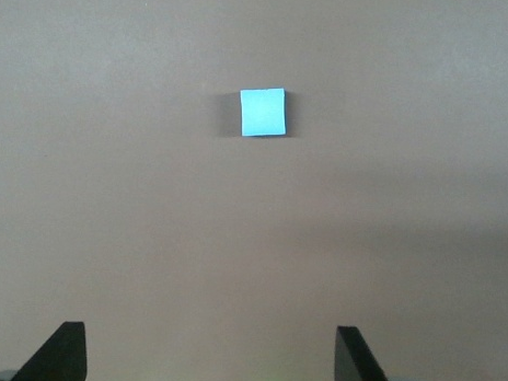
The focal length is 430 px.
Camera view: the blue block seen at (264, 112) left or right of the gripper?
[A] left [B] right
B
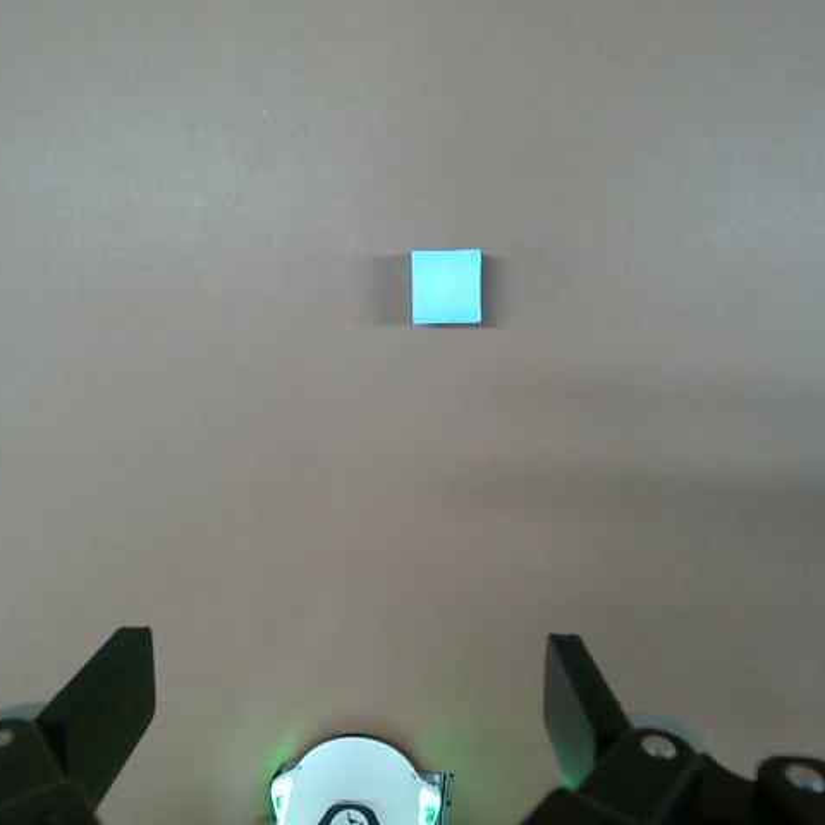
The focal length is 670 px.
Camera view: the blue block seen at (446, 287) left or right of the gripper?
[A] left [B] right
B
